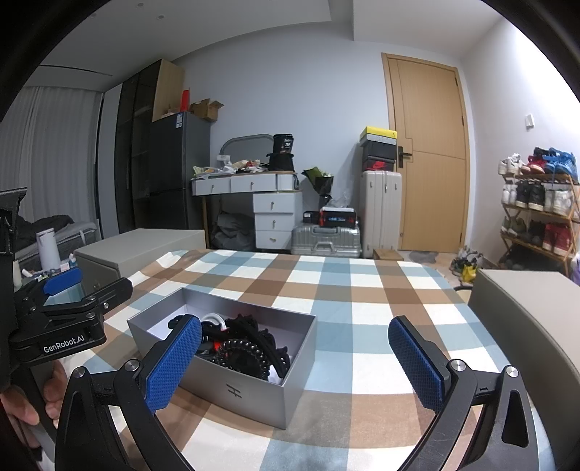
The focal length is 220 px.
The point at (367, 335) is how far from the point at (294, 230)?
A. 79.3 cm
B. 216.8 cm
C. 131.1 cm
D. 47.9 cm
C.
Compute the depth of the point at (294, 230) in camera coordinates.
A. 155.4 cm
B. 105.6 cm
C. 71.8 cm
A.
Judge whether the point at (464, 296) lies more than 31 cm away from the camera.
A. Yes
B. No
A.
Tell me the distance between the camera and the point at (163, 180).
A. 185.0 cm
B. 115.1 cm
A.
What is the depth value of the point at (367, 335)?
A. 18.7 cm
B. 27.3 cm
B.
What depth does the camera see the point at (203, 419) at?
A. 8.1 cm
B. 4.5 cm
C. 26.2 cm
D. 14.6 cm
D.
Please tell me the depth of the point at (458, 296) as seen from the camera.
A. 34.8 cm
B. 70.9 cm
A.
